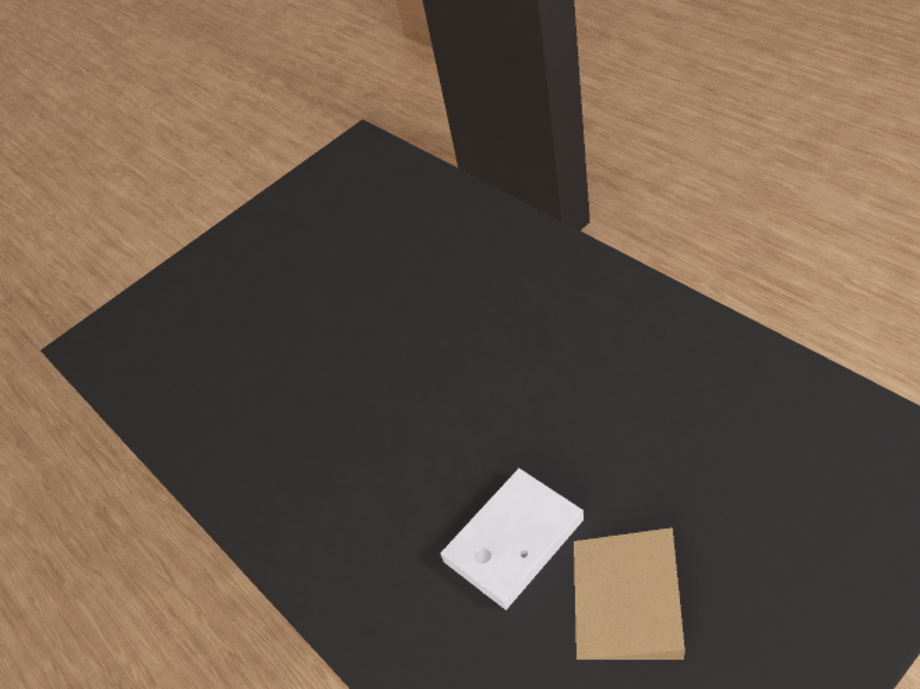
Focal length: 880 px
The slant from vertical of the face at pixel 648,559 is 76°.
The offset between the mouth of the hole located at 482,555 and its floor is 4 millimetres.
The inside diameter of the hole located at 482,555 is 16 millimetres.
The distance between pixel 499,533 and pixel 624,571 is 116 millimetres.
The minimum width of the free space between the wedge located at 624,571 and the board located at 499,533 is 6 millimetres.
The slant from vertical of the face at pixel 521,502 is 90°.
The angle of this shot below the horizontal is 49°.
